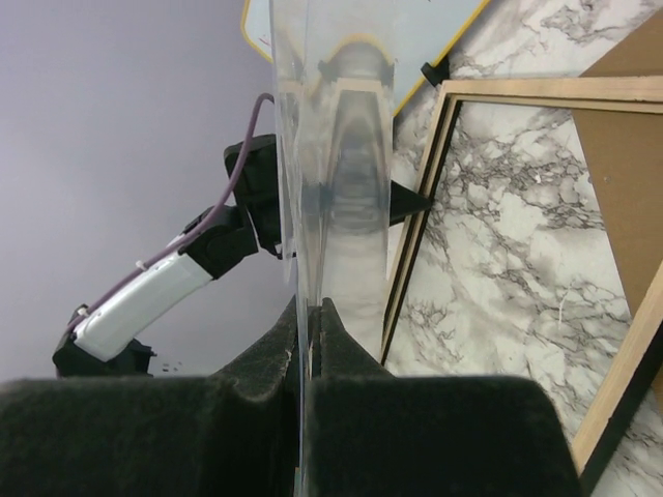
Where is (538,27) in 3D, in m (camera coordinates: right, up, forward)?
(0.195, 0.214, 0.384)

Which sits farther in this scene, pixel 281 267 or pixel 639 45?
pixel 281 267

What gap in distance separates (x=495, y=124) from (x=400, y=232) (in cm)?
21.3

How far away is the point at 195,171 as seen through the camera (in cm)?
77.9

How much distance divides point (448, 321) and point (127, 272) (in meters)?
0.649

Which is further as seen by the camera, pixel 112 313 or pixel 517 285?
pixel 112 313

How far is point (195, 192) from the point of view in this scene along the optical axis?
79.3 cm

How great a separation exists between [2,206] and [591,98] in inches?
35.03

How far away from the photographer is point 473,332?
42.7 centimetres

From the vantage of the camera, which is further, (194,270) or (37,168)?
(37,168)

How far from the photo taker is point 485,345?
409 mm

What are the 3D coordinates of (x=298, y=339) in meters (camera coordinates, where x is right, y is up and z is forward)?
(-0.009, -0.021, 0.098)

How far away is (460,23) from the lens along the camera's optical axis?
0.456m

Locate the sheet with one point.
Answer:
[337,155]

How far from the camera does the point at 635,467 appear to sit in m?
0.264

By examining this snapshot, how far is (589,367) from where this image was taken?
0.300 m

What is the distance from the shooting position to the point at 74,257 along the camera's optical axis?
2.551 ft

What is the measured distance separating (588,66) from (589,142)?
0.220ft
